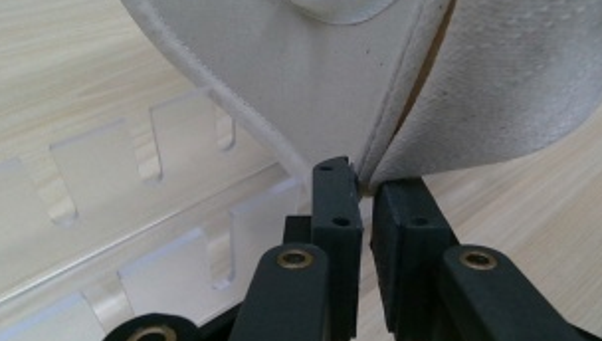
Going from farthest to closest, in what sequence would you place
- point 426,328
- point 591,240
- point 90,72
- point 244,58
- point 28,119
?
point 90,72 > point 28,119 > point 591,240 > point 244,58 > point 426,328

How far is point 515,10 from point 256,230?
11.4 centimetres

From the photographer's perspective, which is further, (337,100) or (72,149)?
(72,149)

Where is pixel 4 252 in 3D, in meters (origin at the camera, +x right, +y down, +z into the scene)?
(-0.119, 0.034, 0.180)

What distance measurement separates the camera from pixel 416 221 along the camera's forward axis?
0.09 metres

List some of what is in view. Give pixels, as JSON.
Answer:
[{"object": "clear acrylic rack", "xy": [62, 256]}]

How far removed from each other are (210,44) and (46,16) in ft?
0.78

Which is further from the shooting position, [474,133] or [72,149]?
[72,149]

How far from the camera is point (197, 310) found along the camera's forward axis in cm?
17.2

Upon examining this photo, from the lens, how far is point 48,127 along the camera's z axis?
0.27 meters

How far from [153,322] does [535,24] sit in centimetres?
7.9

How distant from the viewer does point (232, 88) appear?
188 millimetres

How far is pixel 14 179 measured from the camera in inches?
6.43

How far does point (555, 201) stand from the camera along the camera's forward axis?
0.788 feet

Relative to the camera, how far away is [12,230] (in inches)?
6.90

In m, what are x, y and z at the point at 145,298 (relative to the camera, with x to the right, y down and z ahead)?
(-0.052, 0.043, 0.146)

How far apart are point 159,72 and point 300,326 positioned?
28.1 centimetres

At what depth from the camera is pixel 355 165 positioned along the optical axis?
0.376ft
